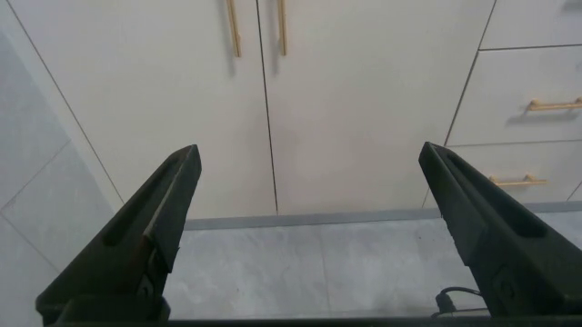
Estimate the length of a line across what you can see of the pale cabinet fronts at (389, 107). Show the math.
Actual size: about 40.1 cm
Endpoints: (270, 107), (456, 107)
Size in pixels = 456 - 270 = 186 px
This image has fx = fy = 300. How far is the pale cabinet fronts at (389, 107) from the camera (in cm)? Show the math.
Distance from the camera = focal length * actual size / size in pixels = 300 * 40.1 / 186 = 64.7 cm
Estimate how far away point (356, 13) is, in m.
0.51
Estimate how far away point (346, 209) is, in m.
0.83
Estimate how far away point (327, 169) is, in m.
0.73
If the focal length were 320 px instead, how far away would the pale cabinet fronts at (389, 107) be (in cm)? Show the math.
Distance from the camera = focal length * actual size / size in pixels = 320 * 40.1 / 186 = 69.0 cm
